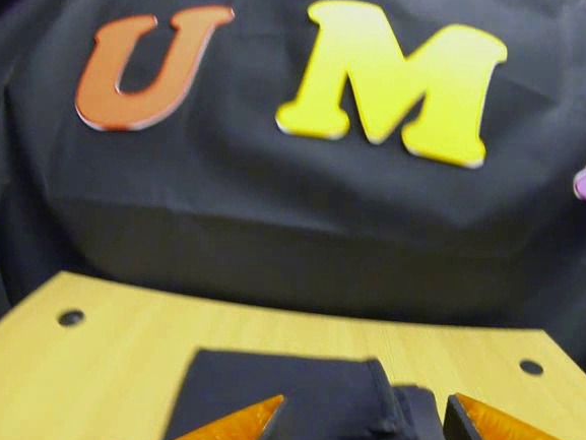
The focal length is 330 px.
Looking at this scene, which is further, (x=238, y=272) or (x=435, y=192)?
(x=238, y=272)

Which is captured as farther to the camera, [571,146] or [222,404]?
[571,146]

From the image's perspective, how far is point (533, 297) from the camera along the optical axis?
0.486 meters

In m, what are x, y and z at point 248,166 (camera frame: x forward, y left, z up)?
(0.486, 0.070, 0.093)

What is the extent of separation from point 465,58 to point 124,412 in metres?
0.710

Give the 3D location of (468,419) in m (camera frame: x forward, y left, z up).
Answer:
(0.088, -0.063, -0.086)

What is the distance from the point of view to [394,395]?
325mm

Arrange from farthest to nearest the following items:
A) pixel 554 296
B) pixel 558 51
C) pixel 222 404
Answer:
1. pixel 554 296
2. pixel 558 51
3. pixel 222 404

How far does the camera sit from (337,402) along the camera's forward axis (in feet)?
1.043

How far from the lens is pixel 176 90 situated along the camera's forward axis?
1.592 feet

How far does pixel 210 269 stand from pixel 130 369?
23.7cm

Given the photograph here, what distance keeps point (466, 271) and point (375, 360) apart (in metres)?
0.240

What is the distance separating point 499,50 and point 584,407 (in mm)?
684

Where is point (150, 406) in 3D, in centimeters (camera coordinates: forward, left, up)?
(28.5, 17.8, -21.9)

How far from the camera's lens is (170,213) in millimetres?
520

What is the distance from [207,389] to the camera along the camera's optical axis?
32.3cm

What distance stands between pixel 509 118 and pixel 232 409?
0.605 m

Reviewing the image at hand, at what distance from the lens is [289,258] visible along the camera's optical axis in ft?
1.673

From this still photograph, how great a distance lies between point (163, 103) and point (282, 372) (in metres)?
0.505

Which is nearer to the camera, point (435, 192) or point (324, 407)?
point (324, 407)

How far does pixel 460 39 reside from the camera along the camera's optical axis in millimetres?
400

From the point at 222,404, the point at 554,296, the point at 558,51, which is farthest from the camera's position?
the point at 554,296

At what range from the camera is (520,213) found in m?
0.444
